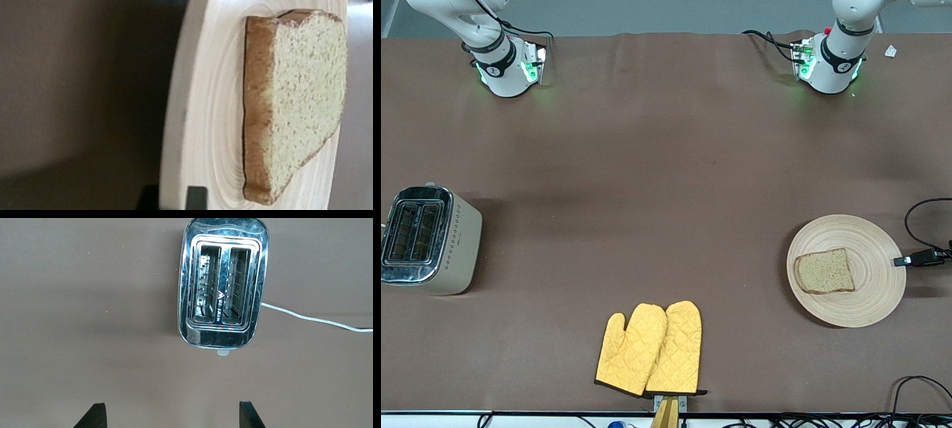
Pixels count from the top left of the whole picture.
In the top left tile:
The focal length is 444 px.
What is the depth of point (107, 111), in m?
0.202
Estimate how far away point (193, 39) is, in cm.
14.3
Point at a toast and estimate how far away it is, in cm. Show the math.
Pixel: (297, 98)
Edges: (294, 9), (294, 177)
Apparent size = 177 - 9 = 168 px
True size: about 11.2 cm
Depth = focal length * true size / apparent size = 444 * 11.2 / 168 = 29.6 cm
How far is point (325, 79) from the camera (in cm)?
33.1
